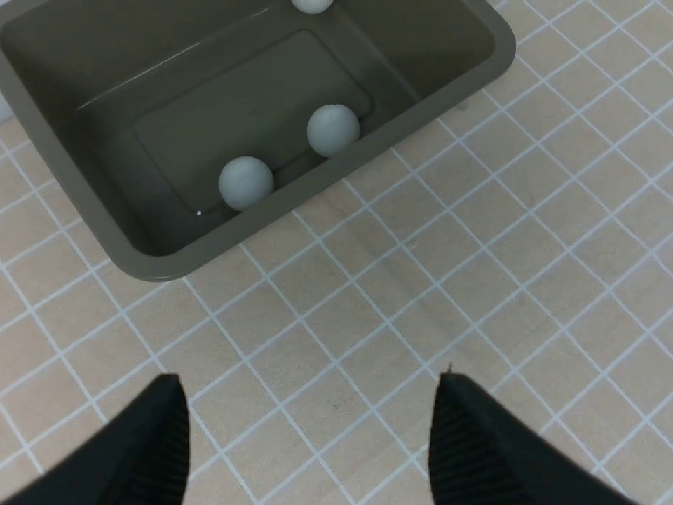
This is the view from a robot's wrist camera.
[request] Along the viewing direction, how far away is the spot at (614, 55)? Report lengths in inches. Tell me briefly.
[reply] Somewhere near 22.3 inches.
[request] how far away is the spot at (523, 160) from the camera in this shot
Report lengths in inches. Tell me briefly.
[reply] Somewhere near 20.3 inches.
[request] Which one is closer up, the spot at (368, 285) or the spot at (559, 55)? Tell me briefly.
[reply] Looks like the spot at (368, 285).
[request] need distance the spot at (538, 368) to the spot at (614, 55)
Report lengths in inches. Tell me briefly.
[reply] I get 11.6 inches.
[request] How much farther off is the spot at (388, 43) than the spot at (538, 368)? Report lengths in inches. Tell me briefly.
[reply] 3.1 inches behind.
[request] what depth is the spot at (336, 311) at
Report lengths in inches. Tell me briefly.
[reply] It's roughly 17.8 inches from the lens.
